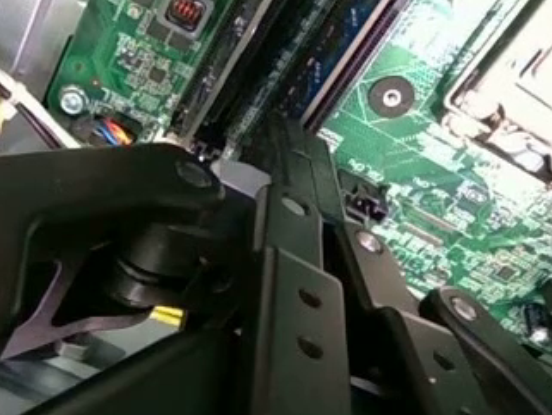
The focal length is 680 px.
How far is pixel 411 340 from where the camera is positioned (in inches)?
3.83

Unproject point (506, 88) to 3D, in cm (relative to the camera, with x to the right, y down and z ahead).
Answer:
(5.8, -3.0, 17.6)

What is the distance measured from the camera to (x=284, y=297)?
0.092 m

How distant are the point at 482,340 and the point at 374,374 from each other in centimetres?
2.4

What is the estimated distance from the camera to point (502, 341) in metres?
0.117

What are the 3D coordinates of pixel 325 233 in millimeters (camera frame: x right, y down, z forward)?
(9, 5, 128)

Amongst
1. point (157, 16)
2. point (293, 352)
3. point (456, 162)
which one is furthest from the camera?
point (456, 162)

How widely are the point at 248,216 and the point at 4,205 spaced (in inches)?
1.82

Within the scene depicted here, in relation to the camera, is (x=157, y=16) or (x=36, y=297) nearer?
(x=36, y=297)

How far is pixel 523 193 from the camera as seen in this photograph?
0.198 meters

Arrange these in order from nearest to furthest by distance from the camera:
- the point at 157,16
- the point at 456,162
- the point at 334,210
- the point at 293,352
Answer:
1. the point at 293,352
2. the point at 334,210
3. the point at 157,16
4. the point at 456,162

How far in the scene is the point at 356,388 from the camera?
0.311ft

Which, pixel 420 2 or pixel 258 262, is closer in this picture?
pixel 258 262

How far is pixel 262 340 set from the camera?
83mm

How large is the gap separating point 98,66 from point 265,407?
0.131 metres

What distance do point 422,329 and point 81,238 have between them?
0.052 metres

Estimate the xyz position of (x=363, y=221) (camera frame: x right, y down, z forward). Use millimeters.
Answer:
(25, 4, 196)

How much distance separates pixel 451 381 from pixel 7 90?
0.131 metres

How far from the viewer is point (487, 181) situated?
19.6cm

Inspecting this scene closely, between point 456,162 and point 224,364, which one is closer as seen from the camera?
point 224,364

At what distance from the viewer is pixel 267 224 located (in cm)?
11.2

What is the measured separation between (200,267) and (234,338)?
23 mm

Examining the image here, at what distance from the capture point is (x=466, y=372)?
96 millimetres
